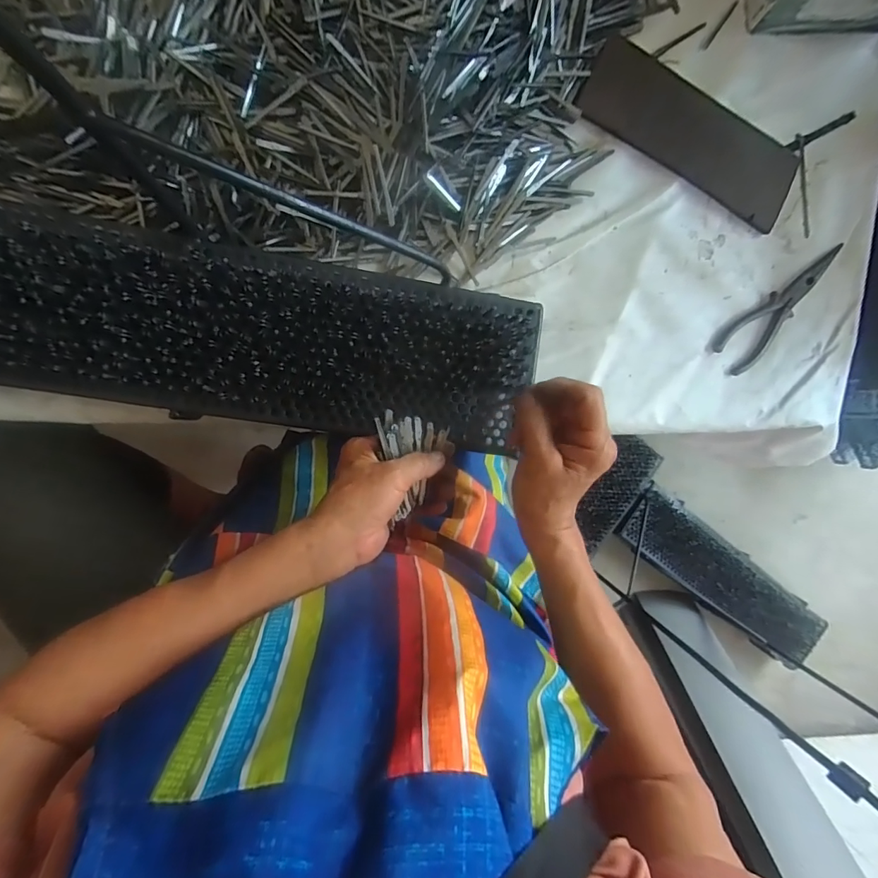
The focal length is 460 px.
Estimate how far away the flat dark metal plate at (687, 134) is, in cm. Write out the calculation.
Edge pixels: (591, 69), (787, 197)
Physical size parallel to the image plane ≈ 25.1 cm
Size in pixels = √((787 - 591)² + (197 - 69)²) = 234 px
Distance from the camera = focal length × physical size / size in pixels = 460 × 25.1 / 234 = 49.3 cm
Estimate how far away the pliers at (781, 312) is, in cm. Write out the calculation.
Edge pixels: (842, 243), (729, 375)
Physical size parallel to the image plane ≈ 19.8 cm
Size in pixels = √((842 - 729)² + (375 - 243)²) = 174 px
Distance from the camera = focal length × physical size / size in pixels = 460 × 19.8 / 174 = 52.3 cm
